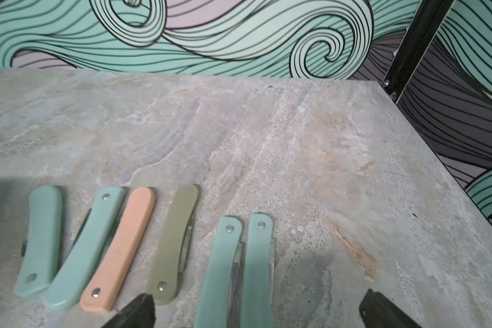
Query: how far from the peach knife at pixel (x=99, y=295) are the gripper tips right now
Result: approximately 11.9 centimeters
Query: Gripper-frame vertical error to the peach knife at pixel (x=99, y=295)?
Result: 4.2 centimeters down
